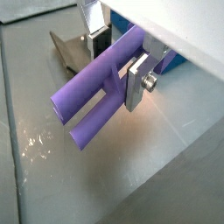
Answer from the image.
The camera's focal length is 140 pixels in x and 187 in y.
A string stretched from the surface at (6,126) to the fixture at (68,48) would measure 0.197 metres.
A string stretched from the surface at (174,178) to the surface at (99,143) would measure 0.116 metres.
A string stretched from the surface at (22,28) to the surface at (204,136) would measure 0.513 metres.
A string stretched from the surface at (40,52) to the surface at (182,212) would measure 0.385 metres.
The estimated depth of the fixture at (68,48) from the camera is 0.347 metres.
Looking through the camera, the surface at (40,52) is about 0.353 metres away.
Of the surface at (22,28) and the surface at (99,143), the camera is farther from the surface at (22,28).
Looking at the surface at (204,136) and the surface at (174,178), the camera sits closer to the surface at (174,178).
